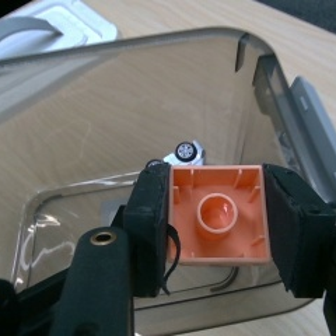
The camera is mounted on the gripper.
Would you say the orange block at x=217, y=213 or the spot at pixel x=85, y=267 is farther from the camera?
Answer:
The orange block at x=217, y=213
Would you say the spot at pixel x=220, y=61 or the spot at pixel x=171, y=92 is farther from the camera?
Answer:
The spot at pixel x=171, y=92
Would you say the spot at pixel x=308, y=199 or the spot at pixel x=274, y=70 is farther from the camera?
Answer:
The spot at pixel x=274, y=70
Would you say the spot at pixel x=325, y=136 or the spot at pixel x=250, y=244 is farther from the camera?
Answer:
The spot at pixel x=325, y=136
